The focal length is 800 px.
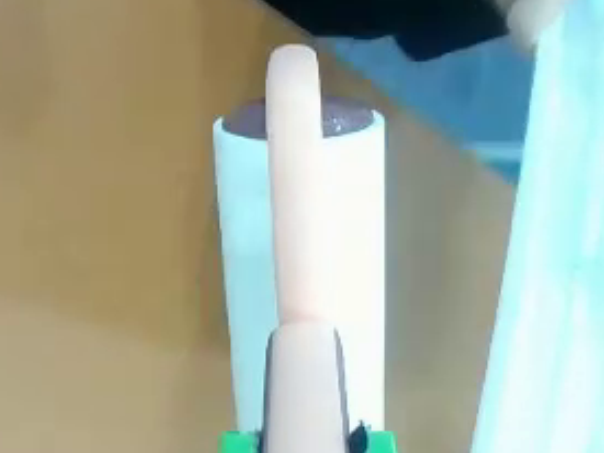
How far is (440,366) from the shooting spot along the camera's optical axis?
82.4cm

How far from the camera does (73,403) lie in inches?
19.08

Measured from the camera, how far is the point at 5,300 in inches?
17.59

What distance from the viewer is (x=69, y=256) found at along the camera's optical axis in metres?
0.481

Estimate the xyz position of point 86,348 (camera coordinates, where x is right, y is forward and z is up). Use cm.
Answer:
(-13.8, 49.3, -7.7)

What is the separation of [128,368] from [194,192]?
132mm

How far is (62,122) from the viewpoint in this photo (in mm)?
475

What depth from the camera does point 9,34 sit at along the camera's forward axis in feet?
1.450

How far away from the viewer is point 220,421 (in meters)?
0.583

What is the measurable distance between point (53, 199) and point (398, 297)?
1.264ft

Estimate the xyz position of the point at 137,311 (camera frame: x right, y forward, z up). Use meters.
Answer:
(-0.110, 0.523, -0.056)

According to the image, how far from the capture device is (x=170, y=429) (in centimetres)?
54.5

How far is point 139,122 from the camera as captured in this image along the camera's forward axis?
520mm

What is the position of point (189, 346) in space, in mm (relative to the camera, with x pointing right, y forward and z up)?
(-80, 559, -85)
